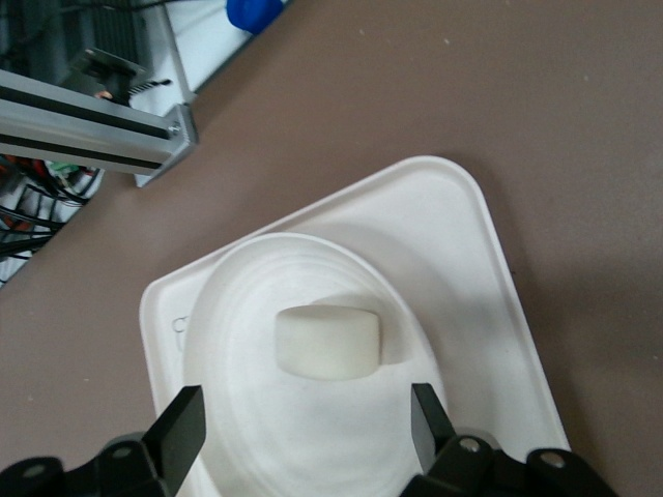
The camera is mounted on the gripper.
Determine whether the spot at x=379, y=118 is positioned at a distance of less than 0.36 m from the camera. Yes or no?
Yes.
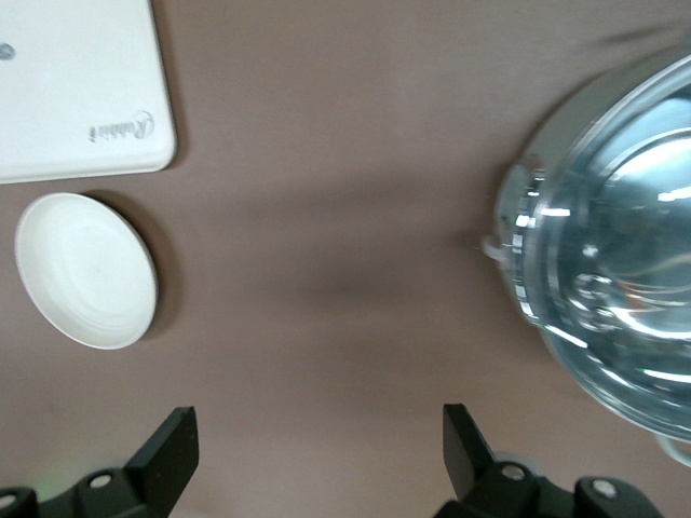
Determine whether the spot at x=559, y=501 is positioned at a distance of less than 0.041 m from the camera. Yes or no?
No.
